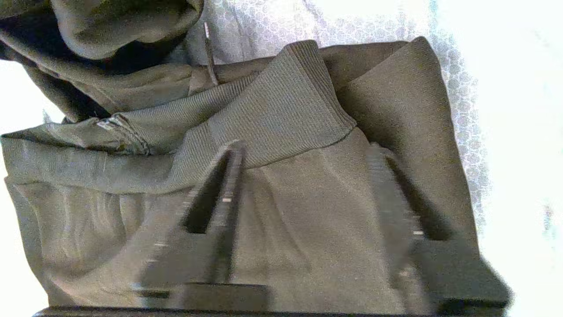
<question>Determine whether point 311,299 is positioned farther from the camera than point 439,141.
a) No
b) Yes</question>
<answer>b</answer>
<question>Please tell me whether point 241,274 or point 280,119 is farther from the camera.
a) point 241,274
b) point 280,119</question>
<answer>a</answer>
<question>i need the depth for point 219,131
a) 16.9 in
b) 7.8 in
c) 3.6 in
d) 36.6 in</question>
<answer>b</answer>
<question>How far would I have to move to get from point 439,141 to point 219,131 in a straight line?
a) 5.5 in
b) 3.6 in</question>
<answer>a</answer>
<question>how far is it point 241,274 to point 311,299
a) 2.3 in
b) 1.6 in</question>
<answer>a</answer>
